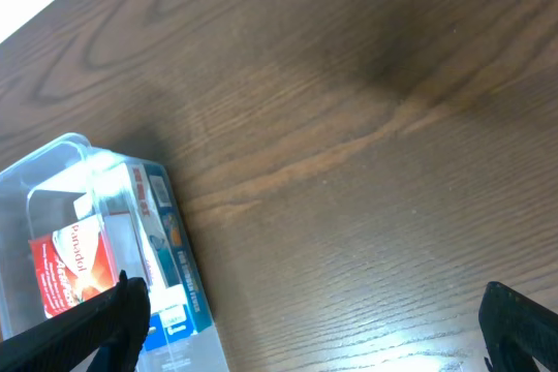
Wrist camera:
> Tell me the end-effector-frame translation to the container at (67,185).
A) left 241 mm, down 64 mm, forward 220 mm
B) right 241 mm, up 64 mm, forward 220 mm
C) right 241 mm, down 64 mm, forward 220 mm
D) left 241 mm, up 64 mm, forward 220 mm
A) left 241 mm, down 64 mm, forward 220 mm
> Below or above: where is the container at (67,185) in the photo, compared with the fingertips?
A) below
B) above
B) above
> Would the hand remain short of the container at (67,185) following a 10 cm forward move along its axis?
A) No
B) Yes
B) Yes
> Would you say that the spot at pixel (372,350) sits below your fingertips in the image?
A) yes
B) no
A) yes
